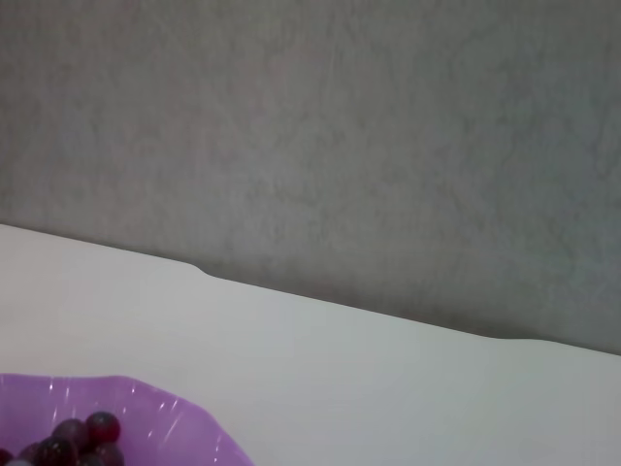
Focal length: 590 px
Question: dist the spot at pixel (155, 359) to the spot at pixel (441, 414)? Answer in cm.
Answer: 22.2

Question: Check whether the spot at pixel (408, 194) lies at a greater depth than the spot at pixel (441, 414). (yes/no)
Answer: Yes.

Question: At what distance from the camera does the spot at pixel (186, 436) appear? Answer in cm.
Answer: 29.1

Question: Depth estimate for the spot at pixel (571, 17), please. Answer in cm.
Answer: 49.3

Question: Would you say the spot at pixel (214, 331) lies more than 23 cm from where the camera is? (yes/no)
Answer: Yes.

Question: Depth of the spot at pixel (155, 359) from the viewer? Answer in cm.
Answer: 46.5

